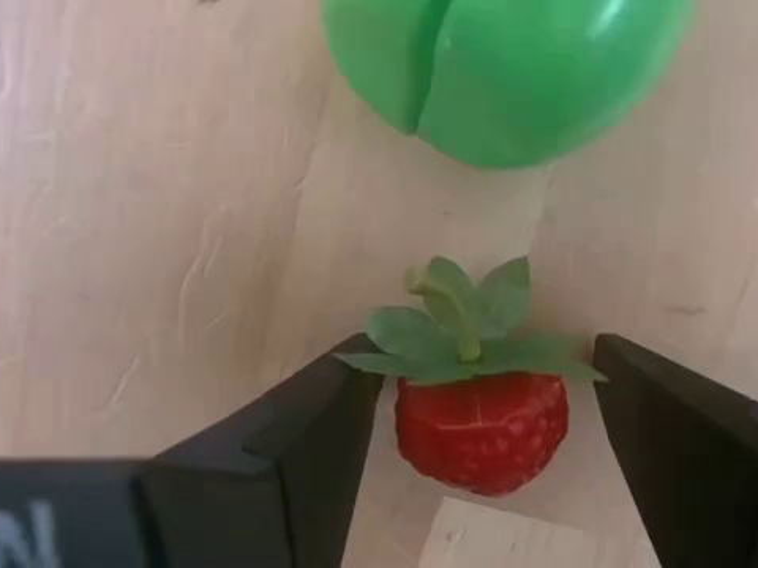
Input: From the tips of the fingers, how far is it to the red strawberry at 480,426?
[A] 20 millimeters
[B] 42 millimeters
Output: [A]
